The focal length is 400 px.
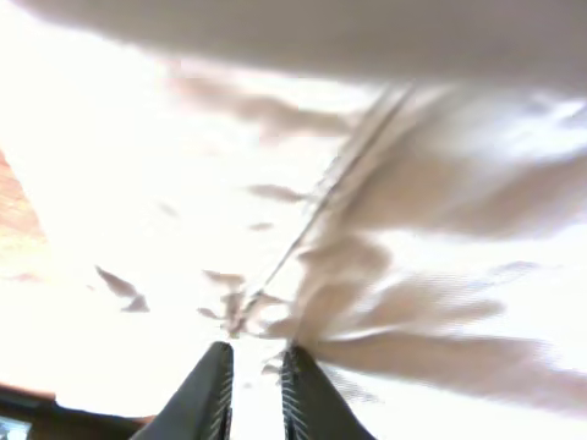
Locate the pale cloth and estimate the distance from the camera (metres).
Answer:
(420, 183), 0.080 metres

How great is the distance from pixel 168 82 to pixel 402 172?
1.85 inches

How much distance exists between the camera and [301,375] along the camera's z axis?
75mm

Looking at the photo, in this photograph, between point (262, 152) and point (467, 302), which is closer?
point (262, 152)

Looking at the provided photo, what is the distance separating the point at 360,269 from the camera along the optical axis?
97mm

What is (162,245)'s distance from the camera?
102 mm

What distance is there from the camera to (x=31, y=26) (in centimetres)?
6.3

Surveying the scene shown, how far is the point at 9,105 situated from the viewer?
7.7 cm

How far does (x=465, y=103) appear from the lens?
0.067 m

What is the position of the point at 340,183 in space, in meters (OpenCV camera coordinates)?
(0.009, -0.007, 0.082)

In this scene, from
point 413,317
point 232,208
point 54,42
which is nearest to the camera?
point 54,42

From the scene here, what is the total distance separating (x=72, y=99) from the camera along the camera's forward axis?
7.4cm

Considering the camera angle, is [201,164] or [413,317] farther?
[413,317]

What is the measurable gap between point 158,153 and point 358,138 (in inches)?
1.60

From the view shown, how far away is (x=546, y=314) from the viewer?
0.340ft

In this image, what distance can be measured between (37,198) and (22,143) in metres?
0.020

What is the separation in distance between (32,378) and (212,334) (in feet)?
0.658

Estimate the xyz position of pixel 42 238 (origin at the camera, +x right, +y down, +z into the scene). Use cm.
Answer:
(-7.7, 0.6, 11.5)
